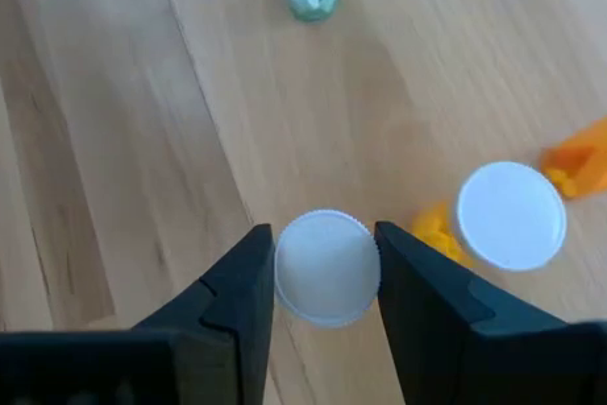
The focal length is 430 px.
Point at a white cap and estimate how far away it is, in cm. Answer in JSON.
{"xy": [325, 253], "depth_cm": 9.8}
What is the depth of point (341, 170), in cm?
17.0
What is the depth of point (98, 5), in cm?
36.5
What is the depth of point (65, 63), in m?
0.351
